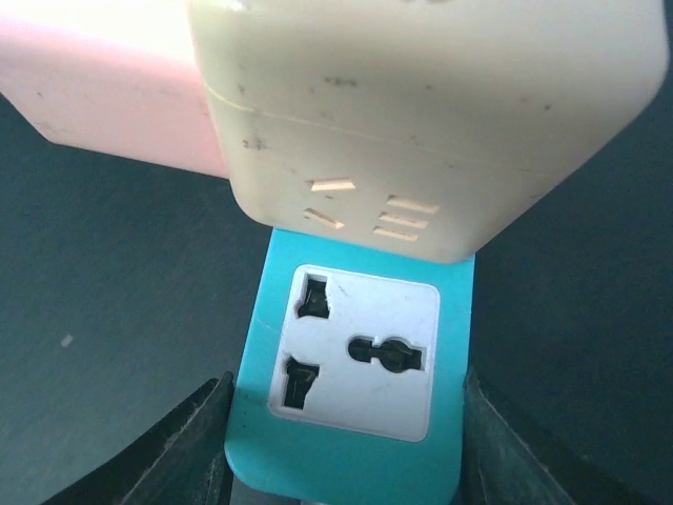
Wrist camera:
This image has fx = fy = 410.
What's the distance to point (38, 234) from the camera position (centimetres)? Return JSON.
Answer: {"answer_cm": 14.0}
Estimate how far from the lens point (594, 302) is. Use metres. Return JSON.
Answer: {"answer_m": 0.126}
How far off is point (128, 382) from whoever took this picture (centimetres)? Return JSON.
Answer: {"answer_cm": 12.4}
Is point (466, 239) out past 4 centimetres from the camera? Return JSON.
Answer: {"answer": true}
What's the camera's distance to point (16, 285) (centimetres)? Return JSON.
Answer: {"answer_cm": 13.5}
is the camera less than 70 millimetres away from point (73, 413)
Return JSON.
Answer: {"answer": false}
